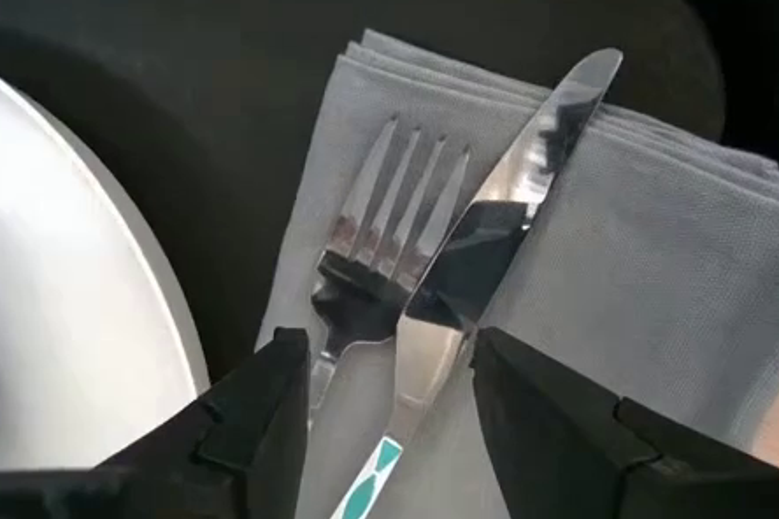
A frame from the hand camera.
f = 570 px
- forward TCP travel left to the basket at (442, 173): not in the image
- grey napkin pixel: (634, 281)
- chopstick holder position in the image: not in this picture
